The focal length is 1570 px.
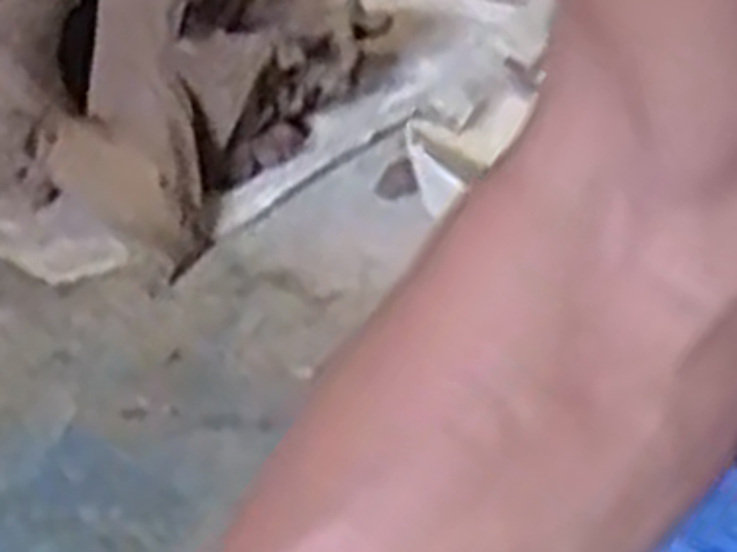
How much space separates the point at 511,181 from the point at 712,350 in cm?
6.1

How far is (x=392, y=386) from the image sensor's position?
37.7 cm

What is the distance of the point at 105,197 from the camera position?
89.3 centimetres

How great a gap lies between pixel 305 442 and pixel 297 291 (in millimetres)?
484

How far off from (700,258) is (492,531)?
0.260 ft

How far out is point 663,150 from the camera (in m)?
0.366

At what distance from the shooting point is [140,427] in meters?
0.770

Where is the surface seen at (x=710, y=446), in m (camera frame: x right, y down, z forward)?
(0.079, 0.040, 0.392)

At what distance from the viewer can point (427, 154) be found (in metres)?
0.867

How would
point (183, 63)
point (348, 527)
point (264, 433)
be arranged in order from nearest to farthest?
point (348, 527) < point (264, 433) < point (183, 63)

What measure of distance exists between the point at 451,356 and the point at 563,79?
7.4 centimetres

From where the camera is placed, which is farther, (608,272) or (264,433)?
(264,433)

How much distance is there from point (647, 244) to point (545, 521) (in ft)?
0.224

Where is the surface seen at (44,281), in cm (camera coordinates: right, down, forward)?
(-18.6, 0.4, 89.0)

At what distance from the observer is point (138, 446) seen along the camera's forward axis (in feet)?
2.472

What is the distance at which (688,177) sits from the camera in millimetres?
369

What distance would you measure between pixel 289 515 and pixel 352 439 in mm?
23

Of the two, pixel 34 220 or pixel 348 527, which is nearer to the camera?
pixel 348 527

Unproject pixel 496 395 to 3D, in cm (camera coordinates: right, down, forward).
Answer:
(2.8, 2.7, 37.2)

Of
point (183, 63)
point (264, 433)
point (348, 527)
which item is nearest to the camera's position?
point (348, 527)

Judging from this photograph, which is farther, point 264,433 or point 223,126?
point 223,126

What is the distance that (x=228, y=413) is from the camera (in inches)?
30.63

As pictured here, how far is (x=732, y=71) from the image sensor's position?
1.147ft
